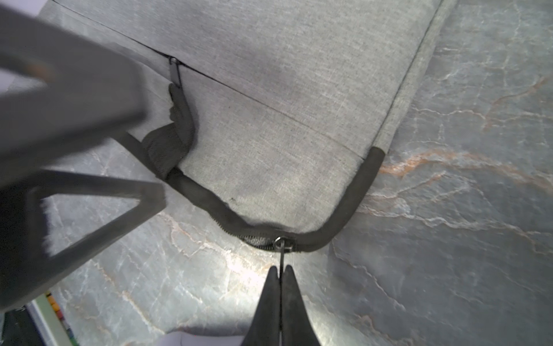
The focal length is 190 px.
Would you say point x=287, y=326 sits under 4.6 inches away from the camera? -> Yep
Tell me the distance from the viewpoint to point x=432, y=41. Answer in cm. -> Estimated at 13 centimetres.
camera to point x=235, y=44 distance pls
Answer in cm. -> 14 centimetres from the camera.
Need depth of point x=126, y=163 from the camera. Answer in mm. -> 194 millimetres from the camera.
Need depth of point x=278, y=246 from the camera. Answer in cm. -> About 13 centimetres from the camera.
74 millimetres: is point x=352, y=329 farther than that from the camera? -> Yep
